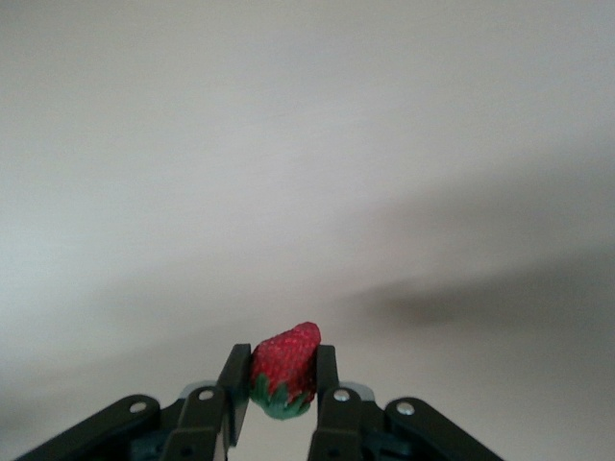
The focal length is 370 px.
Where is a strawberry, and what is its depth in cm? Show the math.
Position in the image: (282, 372)
Edges: (279, 418), (287, 331)
Size in pixels = sqrt((287 - 279)^2 + (418 - 331)^2) = 87 px
Physical size ≈ 3.3 cm
Depth = focal length * physical size / size in pixels = 370 * 3.3 / 87 = 14.0 cm
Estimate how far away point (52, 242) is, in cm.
31.5
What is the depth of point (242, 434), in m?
0.298
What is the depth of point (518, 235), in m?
0.225
